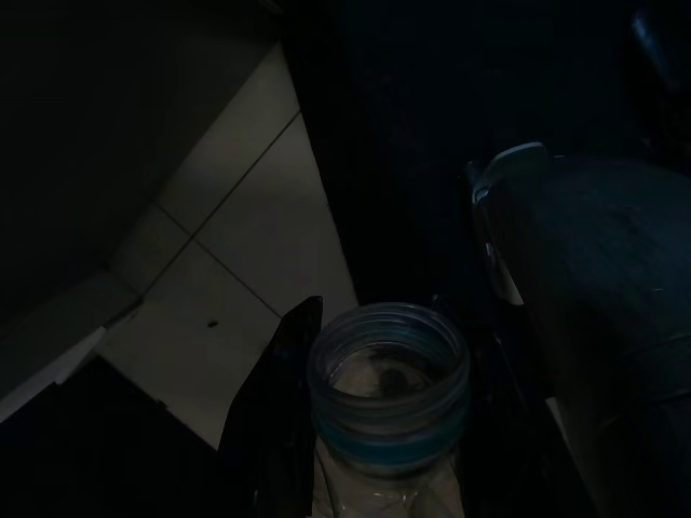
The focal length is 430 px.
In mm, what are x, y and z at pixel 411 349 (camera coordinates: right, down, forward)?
(13, 19, 85)

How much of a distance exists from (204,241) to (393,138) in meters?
0.322

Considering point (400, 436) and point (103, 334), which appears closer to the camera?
point (400, 436)

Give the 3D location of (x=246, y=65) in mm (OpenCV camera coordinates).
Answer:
(-119, -223, 521)

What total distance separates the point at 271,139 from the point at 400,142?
0.558 ft

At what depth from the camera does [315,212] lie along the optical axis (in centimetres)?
63.3

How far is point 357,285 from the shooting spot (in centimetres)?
67.3

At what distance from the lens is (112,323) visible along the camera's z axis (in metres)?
0.657

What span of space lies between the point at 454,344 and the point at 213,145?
582mm

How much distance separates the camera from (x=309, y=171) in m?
0.599

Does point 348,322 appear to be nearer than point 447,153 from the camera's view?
Yes

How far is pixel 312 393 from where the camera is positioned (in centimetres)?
7.3

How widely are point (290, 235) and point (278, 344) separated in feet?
1.889

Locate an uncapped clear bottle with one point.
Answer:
(389, 378)

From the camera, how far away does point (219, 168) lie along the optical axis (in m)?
0.611

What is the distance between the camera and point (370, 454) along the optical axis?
0.230ft

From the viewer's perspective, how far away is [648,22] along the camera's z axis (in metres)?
0.483
